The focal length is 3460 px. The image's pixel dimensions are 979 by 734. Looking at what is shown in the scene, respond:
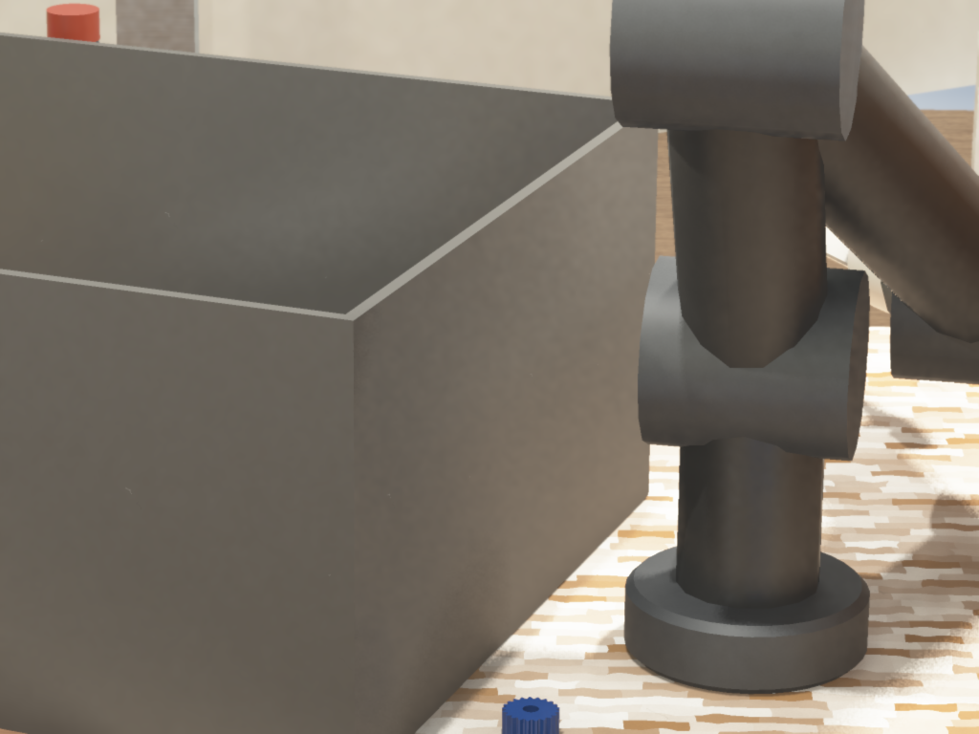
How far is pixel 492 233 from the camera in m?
1.60

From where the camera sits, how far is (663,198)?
18.508ft

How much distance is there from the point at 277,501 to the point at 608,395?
0.34 metres

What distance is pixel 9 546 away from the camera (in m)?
1.55

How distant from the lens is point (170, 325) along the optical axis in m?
1.49

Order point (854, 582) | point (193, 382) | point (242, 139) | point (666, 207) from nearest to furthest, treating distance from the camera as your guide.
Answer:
point (193, 382) < point (854, 582) < point (242, 139) < point (666, 207)

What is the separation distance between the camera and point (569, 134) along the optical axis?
1.83 m

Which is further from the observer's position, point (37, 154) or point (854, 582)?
point (37, 154)

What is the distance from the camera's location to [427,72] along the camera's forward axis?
574.7 centimetres

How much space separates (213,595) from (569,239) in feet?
0.96

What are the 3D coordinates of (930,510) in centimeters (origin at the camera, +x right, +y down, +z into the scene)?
(23.8, 7.8, 186.6)

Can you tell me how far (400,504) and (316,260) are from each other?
0.39 meters

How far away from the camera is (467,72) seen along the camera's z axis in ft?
18.99

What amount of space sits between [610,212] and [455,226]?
0.14 m

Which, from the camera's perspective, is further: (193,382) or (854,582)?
(854,582)

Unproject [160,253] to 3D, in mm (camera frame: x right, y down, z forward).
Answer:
(-185, -64, 1940)

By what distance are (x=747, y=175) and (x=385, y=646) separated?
0.864 ft

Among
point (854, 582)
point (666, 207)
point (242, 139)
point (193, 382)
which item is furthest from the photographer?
point (666, 207)

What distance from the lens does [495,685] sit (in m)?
1.64

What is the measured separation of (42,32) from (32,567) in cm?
388.5

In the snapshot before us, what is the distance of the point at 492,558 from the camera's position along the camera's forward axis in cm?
165.7

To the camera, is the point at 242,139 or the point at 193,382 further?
the point at 242,139

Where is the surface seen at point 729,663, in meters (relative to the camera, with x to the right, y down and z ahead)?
(0.113, 0.140, 1.629)
